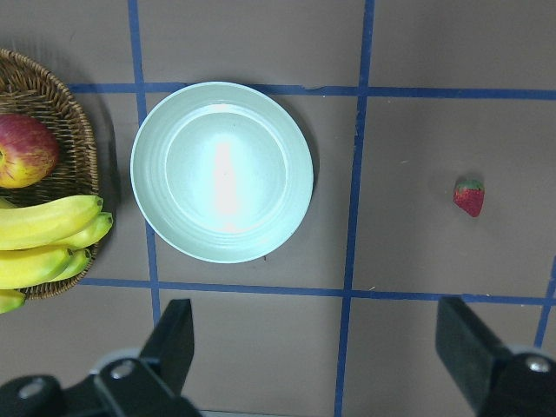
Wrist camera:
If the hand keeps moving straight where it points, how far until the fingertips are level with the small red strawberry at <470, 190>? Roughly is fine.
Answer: I'd say 28 centimetres.
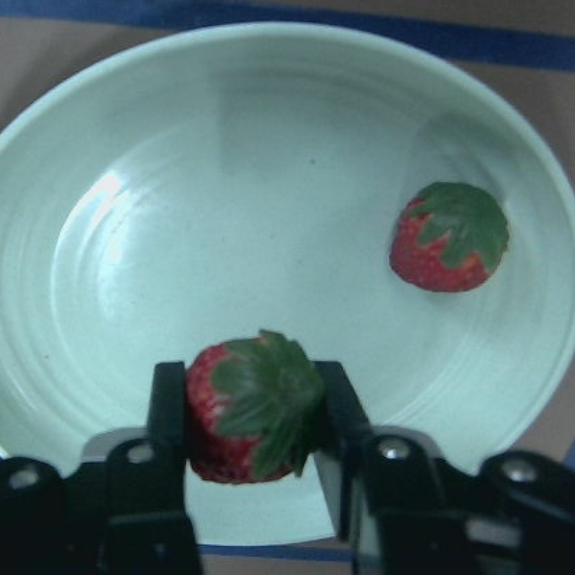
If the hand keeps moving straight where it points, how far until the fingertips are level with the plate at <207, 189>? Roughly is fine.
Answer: I'd say 4 centimetres.
